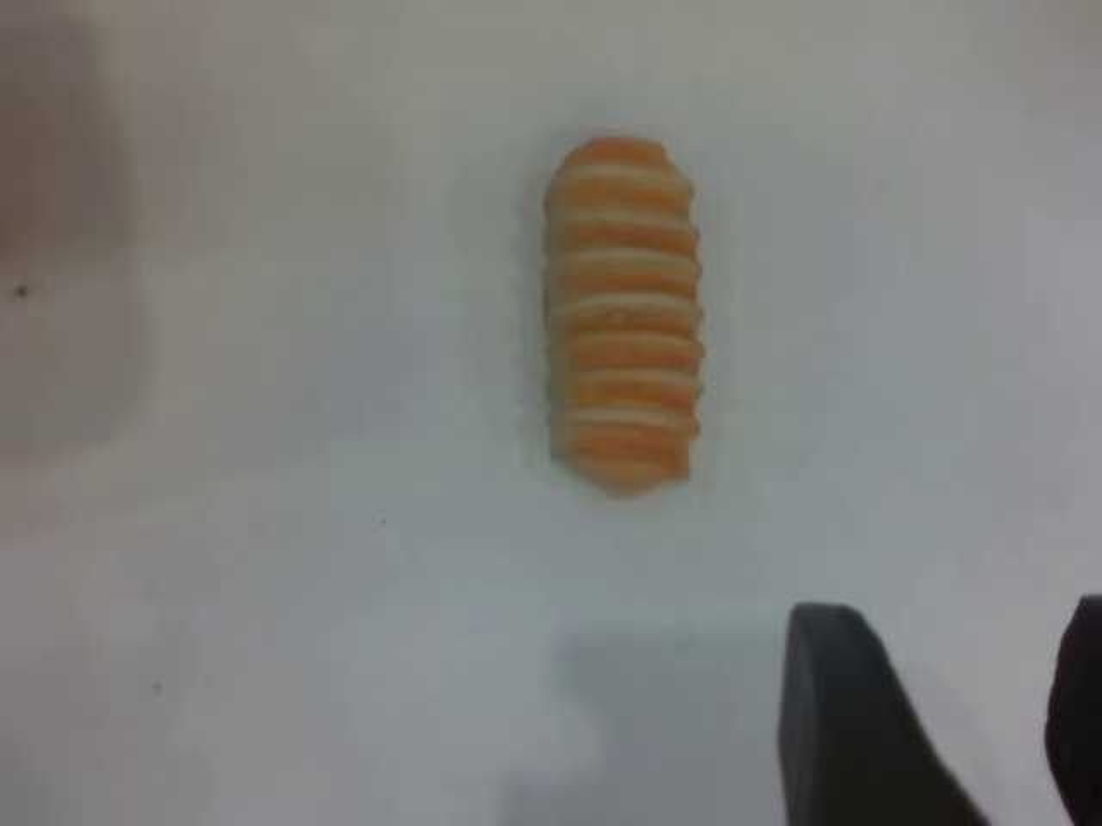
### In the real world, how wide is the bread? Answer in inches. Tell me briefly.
The true width of the bread is 2.4 inches.

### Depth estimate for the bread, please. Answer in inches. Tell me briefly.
The estimated depth of the bread from the camera is 16.0 inches.

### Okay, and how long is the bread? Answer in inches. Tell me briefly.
At full length, the bread measures close to 5.8 inches.

